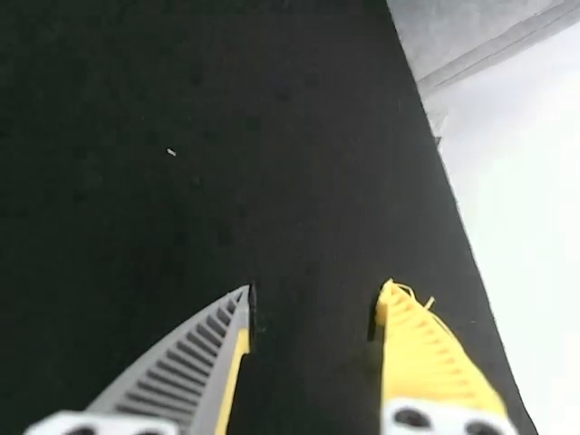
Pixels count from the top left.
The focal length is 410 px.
Find which of the spot at pixel (24, 328) and the spot at pixel (116, 149) lies farther from the camera. The spot at pixel (116, 149)
Say the depth of the spot at pixel (238, 144). Approx. 18.8cm
Under 7.2cm from the camera, the spot at pixel (188, 134)? No
I'm checking: the spot at pixel (520, 231) further than 40cm from the camera? Yes
I'd like the distance from the camera to the spot at pixel (163, 315). Approx. 13.4cm
Please tell me the depth of the spot at pixel (149, 310) as seen from the camera. Approx. 13.1cm
